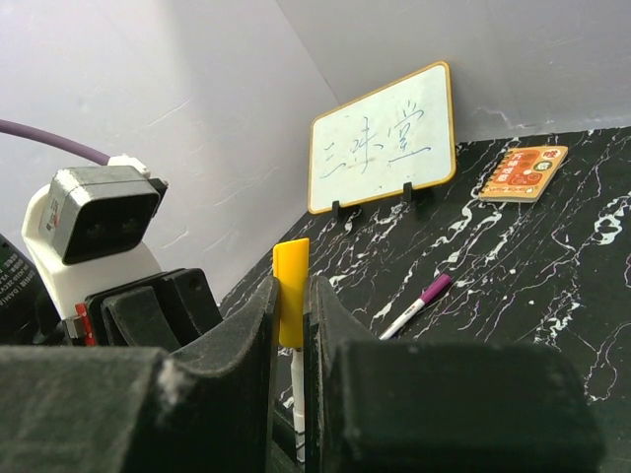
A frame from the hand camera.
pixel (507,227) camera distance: 18.4in
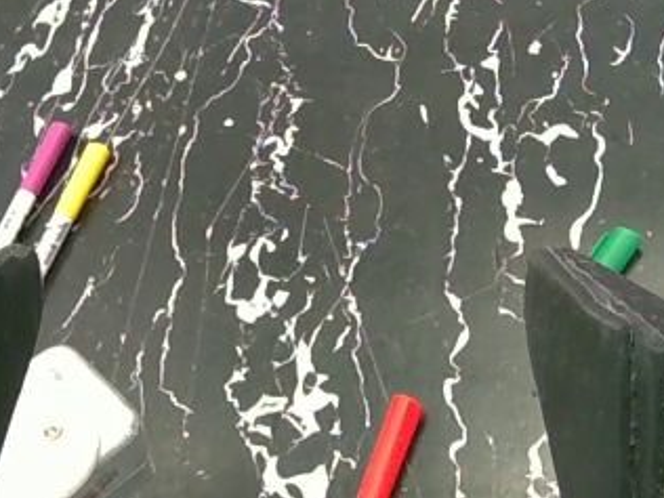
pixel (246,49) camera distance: 17.1in
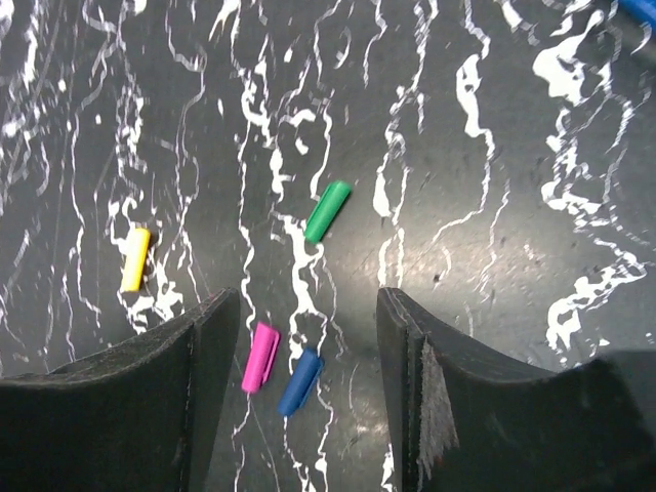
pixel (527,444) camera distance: 1.9in
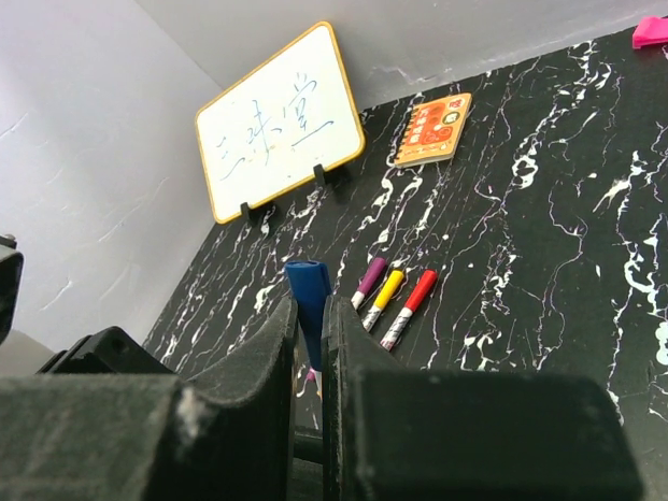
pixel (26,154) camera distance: 24.3in
